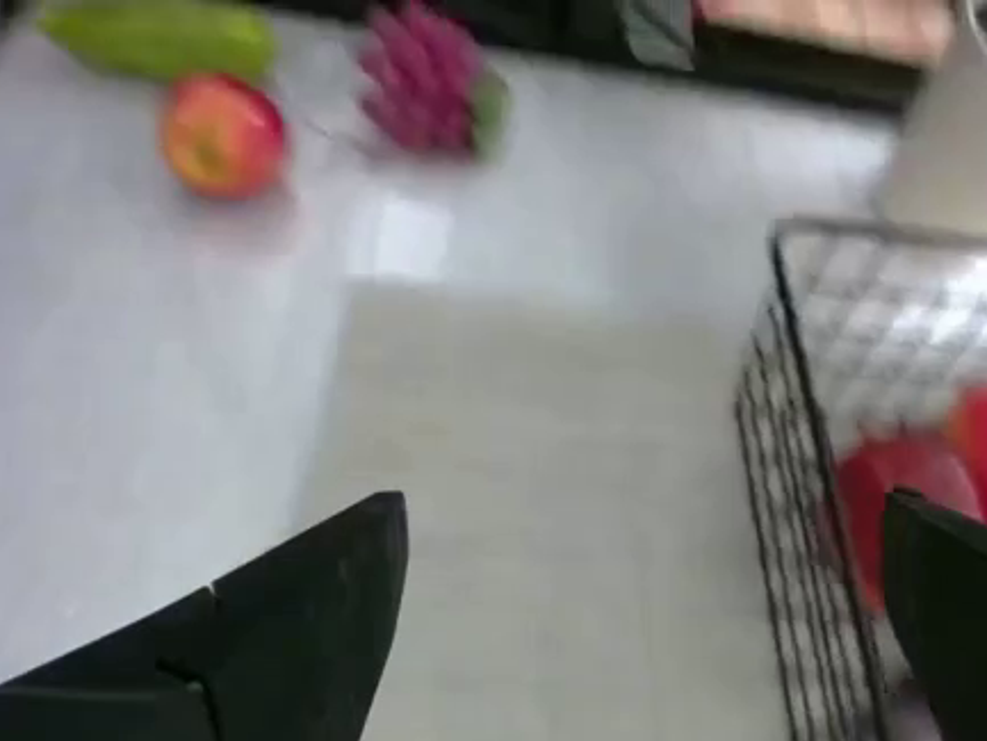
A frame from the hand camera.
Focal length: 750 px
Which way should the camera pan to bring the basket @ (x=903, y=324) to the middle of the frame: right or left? right
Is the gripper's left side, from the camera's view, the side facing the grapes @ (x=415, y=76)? yes
